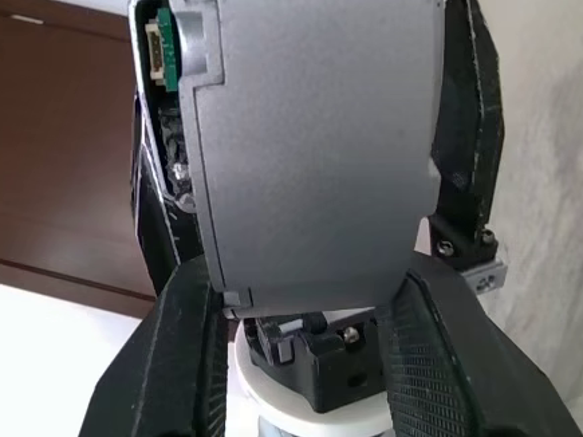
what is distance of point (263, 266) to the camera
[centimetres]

About 7.6 centimetres

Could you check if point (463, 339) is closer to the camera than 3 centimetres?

No

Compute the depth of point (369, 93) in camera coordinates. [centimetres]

About 6.7 centimetres

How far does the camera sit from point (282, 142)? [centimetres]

About 6.8 centimetres

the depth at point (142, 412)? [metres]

About 0.059 metres

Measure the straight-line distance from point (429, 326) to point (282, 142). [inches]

About 1.2 inches

